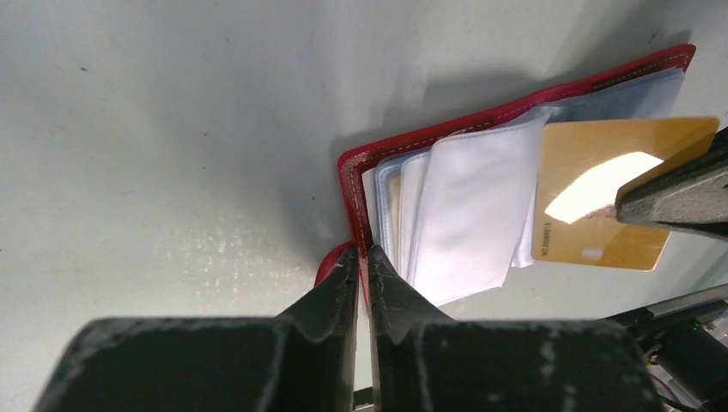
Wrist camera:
How far is the fingertip position from the gold credit card at (603, 156)?
a: 10 cm
b: 5 cm
c: 2 cm
-> a
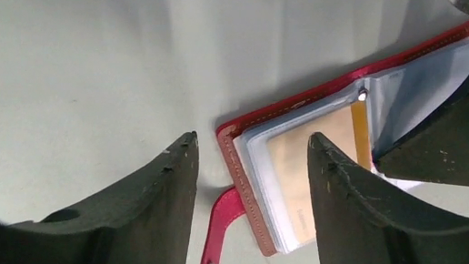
How far is the fingertip position from the wallet?
a: 9 cm
b: 6 cm
-> a
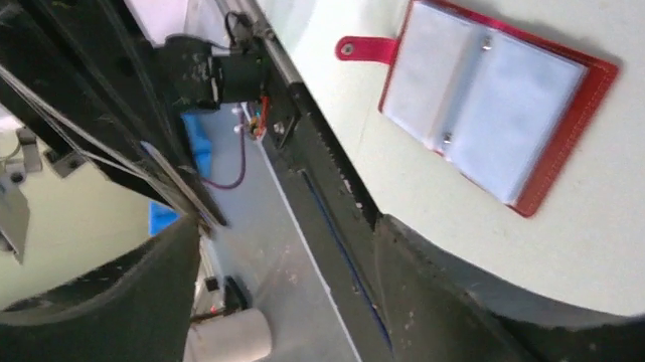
How far is the fingertip position from the card holder at (493, 94)?
a: 30 cm
b: 69 cm
c: 20 cm
d: 46 cm
-> c
